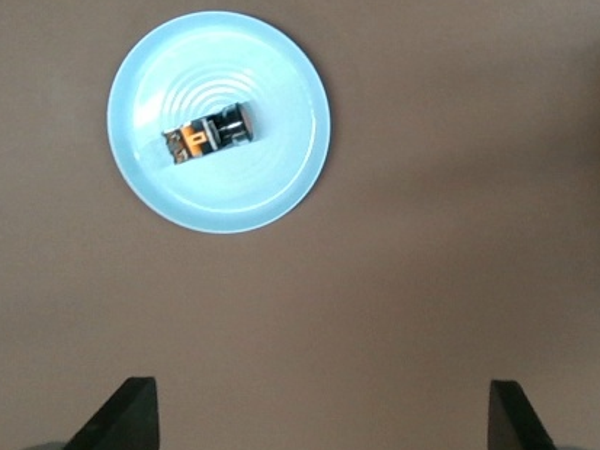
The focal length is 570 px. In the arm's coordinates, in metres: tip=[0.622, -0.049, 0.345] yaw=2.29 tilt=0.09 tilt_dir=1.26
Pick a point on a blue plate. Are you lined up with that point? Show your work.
Blue plate: at (204, 61)
Where the gripper would land: (329, 204)
Error right in the picture ≈ -0.102 m
Error up in the picture ≈ 0.126 m
Picture right, in the arm's axes = (cos(yaw), sin(yaw)) = (cos(2.29), sin(2.29)) = (-0.659, 0.752)
Picture up, in the arm's axes = (-sin(yaw), cos(yaw)) = (-0.752, -0.659)
Move = error right × picture right + error up × picture up = -0.102 × (-0.659, 0.752) + 0.126 × (-0.752, -0.659) = (-0.028, -0.160) m
Goal = tip + move = (0.622, -0.049) + (-0.028, -0.160) = (0.594, -0.209) m
Length of the move = √((-0.028)² + (-0.160)²) = 0.162 m
Lined up (within 0.02 m)? 0.162 ≥ 0.02, so no
